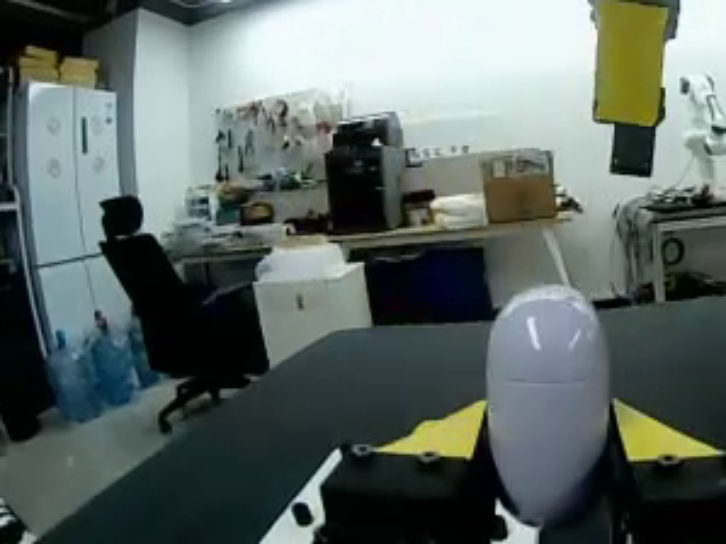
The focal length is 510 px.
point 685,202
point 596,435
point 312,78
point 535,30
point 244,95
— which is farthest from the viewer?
point 244,95

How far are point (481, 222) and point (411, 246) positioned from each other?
1.809 ft

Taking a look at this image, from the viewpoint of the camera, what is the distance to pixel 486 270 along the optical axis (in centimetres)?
303.2

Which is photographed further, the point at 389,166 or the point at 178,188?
the point at 178,188

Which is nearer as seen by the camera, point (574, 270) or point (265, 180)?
point (574, 270)

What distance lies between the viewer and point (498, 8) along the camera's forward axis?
2.816m

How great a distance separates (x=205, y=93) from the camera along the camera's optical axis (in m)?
3.805

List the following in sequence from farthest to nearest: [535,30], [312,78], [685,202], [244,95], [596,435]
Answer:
[244,95] → [312,78] → [535,30] → [685,202] → [596,435]

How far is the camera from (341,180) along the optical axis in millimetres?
2858

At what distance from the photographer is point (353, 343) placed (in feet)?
2.326

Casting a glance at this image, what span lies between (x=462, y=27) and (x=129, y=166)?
249.3cm

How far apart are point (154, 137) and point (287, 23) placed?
4.221 ft

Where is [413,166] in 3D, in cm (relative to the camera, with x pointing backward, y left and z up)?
(-302.4, -29.6, 62.7)

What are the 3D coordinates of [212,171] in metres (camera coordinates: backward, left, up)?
(-3.824, 1.206, 0.716)

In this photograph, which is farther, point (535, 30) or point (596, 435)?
point (535, 30)

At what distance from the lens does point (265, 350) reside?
2567 mm

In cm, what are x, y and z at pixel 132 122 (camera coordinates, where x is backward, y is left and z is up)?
(-335.5, 175.3, 95.9)

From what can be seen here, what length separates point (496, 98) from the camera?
2882mm

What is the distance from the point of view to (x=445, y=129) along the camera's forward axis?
3028mm

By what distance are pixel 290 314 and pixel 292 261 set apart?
0.787 feet

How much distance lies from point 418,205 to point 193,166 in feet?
6.708

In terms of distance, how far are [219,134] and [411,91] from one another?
1.577m

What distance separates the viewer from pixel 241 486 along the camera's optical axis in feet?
1.188
